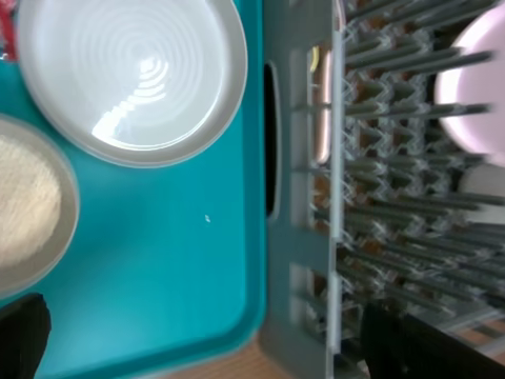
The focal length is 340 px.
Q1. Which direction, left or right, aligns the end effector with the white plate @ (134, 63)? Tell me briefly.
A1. I'm going with left.

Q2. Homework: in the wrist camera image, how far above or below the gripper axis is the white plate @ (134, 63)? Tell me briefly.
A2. It's 41mm up.

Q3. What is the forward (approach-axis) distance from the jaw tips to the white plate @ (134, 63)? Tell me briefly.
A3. Around 235mm forward.

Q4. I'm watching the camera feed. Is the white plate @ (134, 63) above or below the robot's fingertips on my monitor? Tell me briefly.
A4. The white plate @ (134, 63) appears above the robot's fingertips in the shot.

